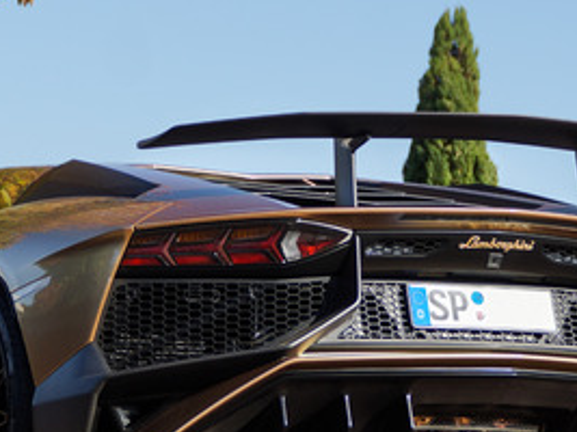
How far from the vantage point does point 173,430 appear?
14.7ft

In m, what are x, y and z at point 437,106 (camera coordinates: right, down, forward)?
(3.37, -2.47, 41.26)

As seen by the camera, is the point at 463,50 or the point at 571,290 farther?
the point at 463,50

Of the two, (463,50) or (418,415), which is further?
(463,50)

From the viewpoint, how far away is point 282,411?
14.8 ft

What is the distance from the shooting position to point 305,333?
4.53m

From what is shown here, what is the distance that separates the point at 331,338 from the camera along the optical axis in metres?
4.56

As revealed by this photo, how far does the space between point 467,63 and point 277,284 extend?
3876 centimetres

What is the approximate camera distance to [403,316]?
15.3ft

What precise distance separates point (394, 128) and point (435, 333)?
57 cm

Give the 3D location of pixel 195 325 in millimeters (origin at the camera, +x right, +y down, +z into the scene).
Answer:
(-234, 274, 4587)

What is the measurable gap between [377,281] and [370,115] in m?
0.43

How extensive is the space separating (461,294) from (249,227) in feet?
1.93

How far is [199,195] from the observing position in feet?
15.9

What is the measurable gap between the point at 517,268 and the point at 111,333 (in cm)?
108

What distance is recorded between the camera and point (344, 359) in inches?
178

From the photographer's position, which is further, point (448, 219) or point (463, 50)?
point (463, 50)

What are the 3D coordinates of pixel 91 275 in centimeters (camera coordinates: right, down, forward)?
(-50, 15, 460)

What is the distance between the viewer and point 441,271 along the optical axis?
474 centimetres

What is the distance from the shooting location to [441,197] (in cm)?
544

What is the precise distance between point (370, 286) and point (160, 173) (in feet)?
2.84
